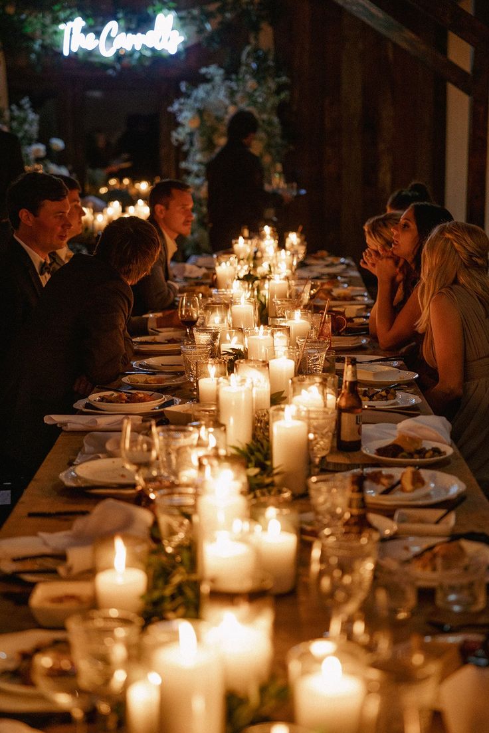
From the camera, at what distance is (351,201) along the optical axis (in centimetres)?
1039

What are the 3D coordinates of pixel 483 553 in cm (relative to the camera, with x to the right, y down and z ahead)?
(41, 32, 165)

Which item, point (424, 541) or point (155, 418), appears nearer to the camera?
point (424, 541)

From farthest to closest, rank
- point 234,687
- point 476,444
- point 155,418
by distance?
point 476,444, point 155,418, point 234,687

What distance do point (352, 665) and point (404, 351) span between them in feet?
10.4

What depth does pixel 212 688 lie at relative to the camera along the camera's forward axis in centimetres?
107

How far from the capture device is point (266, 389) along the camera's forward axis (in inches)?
96.2

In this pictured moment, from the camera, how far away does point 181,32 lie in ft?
37.7

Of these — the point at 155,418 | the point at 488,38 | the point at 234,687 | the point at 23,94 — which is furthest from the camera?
the point at 23,94

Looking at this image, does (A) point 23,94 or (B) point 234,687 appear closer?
(B) point 234,687

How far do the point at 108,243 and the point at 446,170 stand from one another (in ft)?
23.2

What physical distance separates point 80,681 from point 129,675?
0.08 m

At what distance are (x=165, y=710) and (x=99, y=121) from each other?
43.7ft

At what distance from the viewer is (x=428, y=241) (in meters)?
3.66

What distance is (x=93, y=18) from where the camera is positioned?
11.0 meters

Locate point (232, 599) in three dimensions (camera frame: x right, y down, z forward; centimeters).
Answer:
(-2, 31, 126)

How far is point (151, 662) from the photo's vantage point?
1082mm

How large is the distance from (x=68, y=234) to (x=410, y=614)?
348 centimetres

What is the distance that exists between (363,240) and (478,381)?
6.93 meters

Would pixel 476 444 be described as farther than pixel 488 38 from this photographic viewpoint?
No

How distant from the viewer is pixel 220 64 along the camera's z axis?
460 inches

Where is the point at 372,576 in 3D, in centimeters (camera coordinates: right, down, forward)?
(19, 31, 141)

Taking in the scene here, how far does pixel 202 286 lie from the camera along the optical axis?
558 cm
